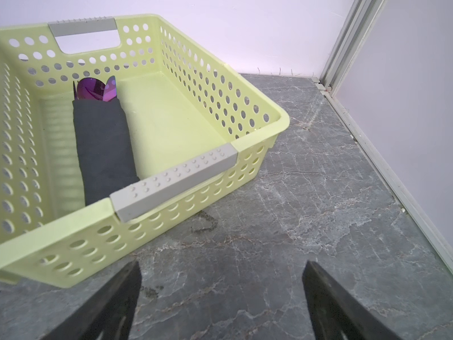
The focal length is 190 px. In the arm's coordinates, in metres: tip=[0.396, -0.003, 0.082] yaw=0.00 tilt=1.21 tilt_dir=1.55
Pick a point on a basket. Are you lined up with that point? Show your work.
Basket: at (5, 146)
Where the gripper would land, going straight down: (214, 300)
Error right in the picture: about -0.169 m
Error up in the picture: about 0.086 m
Picture right, in the arm's axes = (cos(yaw), sin(yaw)) = (cos(0.00), sin(0.00)) = (1.000, 0.000)
Picture up, in the arm's axes = (-sin(yaw), cos(yaw)) = (0.000, 1.000)
Move = error right * picture right + error up * picture up = -0.169 * (1.000, 0.000) + 0.086 * (0.000, 1.000) = (-0.169, 0.086) m
New position = tip + move = (0.396, -0.003) + (-0.169, 0.086) = (0.227, 0.083) m
Length of the move = sqrt((-0.169)^2 + 0.086^2) = 0.190 m
Lined up (within 0.02 m)? 0.190 >= 0.02, so no
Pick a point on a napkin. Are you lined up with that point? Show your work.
Napkin: at (105, 146)
Where the gripper would land, going straight down: (214, 300)
Error right in the picture: about -0.116 m
Error up in the picture: about 0.121 m
Picture right, in the arm's axes = (cos(yaw), sin(yaw)) = (cos(0.00), sin(0.00)) = (1.000, 0.000)
Picture up, in the arm's axes = (-sin(yaw), cos(yaw)) = (0.000, 1.000)
Move = error right * picture right + error up * picture up = -0.116 * (1.000, 0.000) + 0.121 * (0.000, 1.000) = (-0.116, 0.121) m
New position = tip + move = (0.396, -0.003) + (-0.116, 0.121) = (0.280, 0.118) m
Length of the move = sqrt((-0.116)^2 + 0.121^2) = 0.168 m
Lined up (within 0.02 m)? 0.168 >= 0.02, so no
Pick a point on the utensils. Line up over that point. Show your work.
Utensils: at (96, 89)
Where the gripper would land, going straight down: (214, 300)
Error right in the picture: about -0.170 m
Error up in the picture: about 0.228 m
Picture right, in the arm's axes = (cos(yaw), sin(yaw)) = (cos(0.00), sin(0.00)) = (1.000, 0.000)
Picture up, in the arm's axes = (-sin(yaw), cos(yaw)) = (0.000, 1.000)
Move = error right * picture right + error up * picture up = -0.170 * (1.000, 0.000) + 0.228 * (0.000, 1.000) = (-0.170, 0.228) m
New position = tip + move = (0.396, -0.003) + (-0.170, 0.228) = (0.226, 0.225) m
Length of the move = sqrt((-0.170)^2 + 0.228^2) = 0.284 m
Lined up before the move (within 0.02 m)? 0.284 >= 0.02, so no
